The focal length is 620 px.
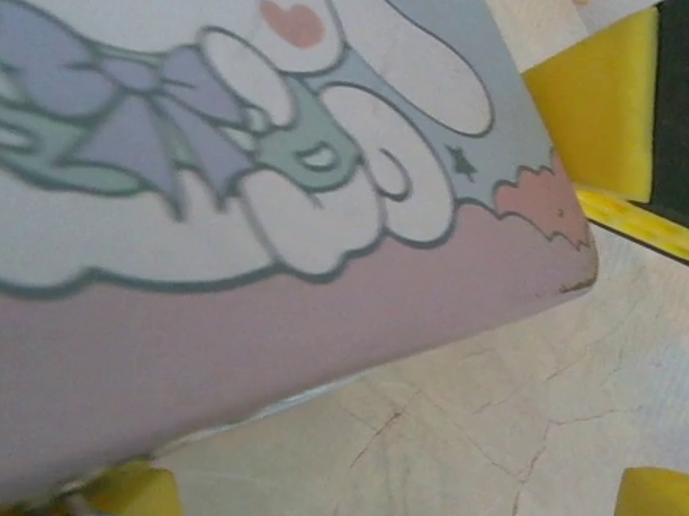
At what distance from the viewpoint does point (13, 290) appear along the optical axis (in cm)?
3.9

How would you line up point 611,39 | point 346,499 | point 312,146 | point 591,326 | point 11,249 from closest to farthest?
point 11,249 < point 312,146 < point 611,39 < point 346,499 < point 591,326

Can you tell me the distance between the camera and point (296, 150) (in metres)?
0.062

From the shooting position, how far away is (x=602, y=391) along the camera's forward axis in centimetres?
25.9

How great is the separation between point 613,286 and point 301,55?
29.8 centimetres

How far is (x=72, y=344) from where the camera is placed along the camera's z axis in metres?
0.040

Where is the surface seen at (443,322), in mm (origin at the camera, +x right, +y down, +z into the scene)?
(11, 7, 67)

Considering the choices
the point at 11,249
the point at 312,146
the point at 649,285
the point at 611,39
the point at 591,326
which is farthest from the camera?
the point at 649,285

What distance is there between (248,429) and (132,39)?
95 mm

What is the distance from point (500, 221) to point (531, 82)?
0.159 ft

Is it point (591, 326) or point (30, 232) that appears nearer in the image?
point (30, 232)

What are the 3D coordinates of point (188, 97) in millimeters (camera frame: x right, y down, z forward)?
(-14, -14, 56)

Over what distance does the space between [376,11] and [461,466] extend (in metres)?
0.134

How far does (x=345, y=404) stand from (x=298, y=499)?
2.8 centimetres

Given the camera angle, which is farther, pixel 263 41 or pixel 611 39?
pixel 611 39

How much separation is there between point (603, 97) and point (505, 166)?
3.2 cm

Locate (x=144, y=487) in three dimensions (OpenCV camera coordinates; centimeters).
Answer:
(-2.7, 3.1, 8.4)

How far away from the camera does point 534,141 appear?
0.102 metres

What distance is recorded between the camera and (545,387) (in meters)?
0.226

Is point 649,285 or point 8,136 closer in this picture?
point 8,136

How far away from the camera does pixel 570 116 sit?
0.367 ft

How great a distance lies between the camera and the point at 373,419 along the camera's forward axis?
15.7 cm

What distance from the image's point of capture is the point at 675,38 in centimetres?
10.2
